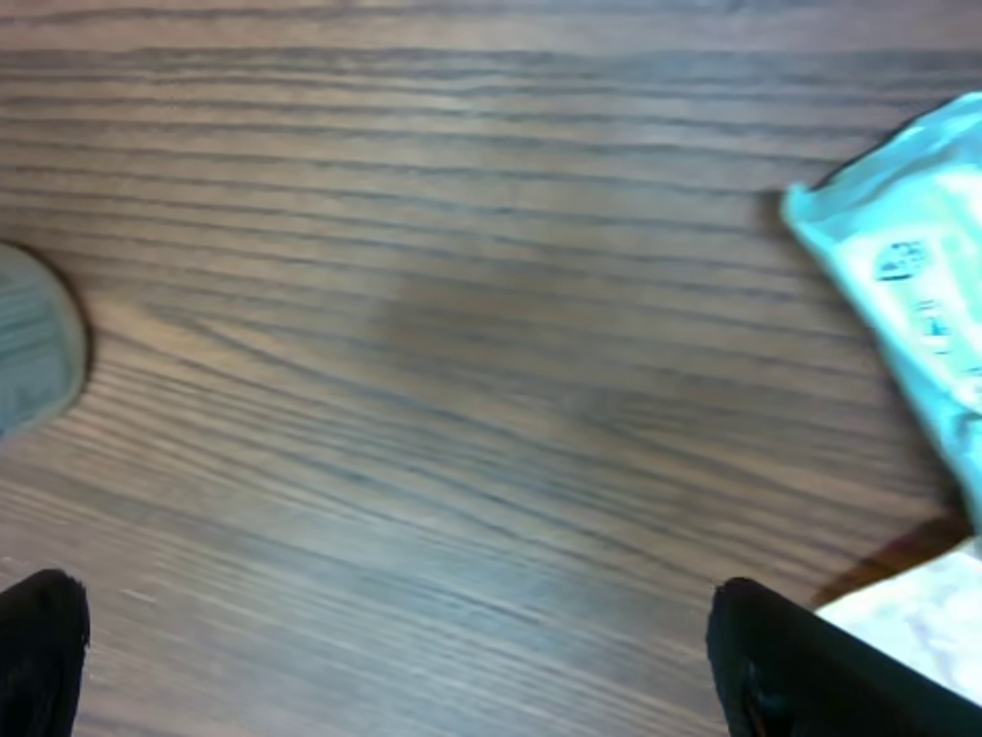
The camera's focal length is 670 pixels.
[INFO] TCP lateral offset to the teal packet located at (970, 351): Right by 12.9 cm
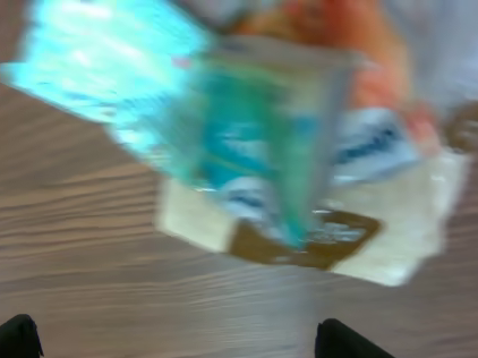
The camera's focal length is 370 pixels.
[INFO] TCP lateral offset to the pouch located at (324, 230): Right by 7.2 cm
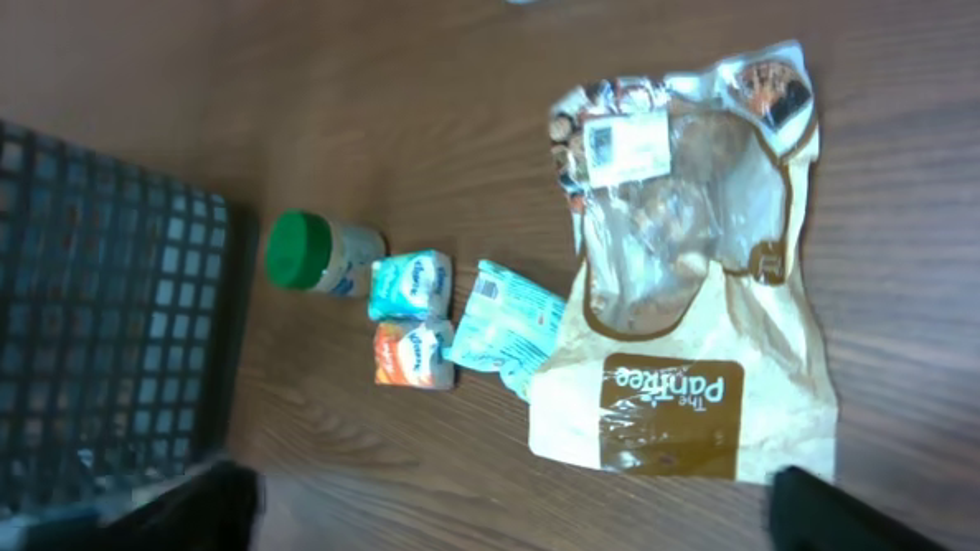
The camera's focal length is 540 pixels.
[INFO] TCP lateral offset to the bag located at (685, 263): Right by 8.5 cm
